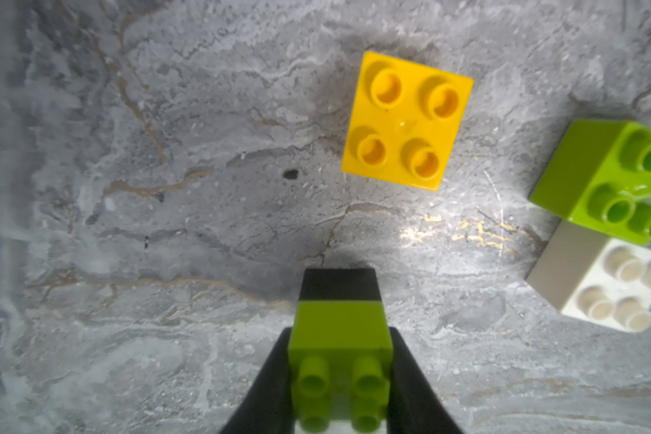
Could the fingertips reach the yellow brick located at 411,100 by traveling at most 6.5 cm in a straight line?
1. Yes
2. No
2
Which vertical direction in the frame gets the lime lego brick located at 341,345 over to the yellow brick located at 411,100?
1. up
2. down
1
